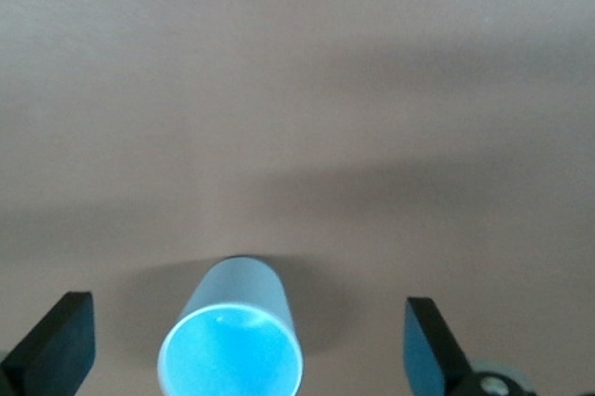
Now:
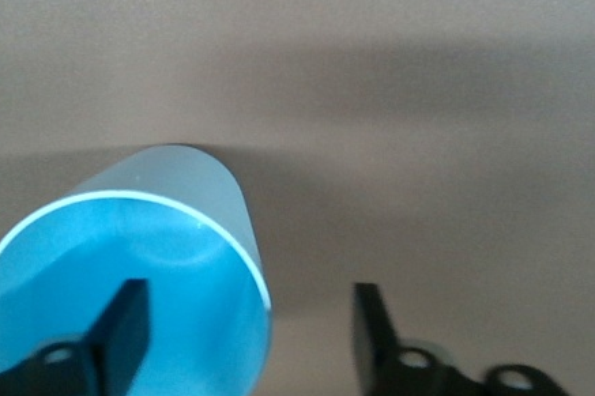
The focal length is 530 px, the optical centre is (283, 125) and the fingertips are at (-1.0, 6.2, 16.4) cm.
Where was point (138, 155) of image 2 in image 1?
[218, 266]
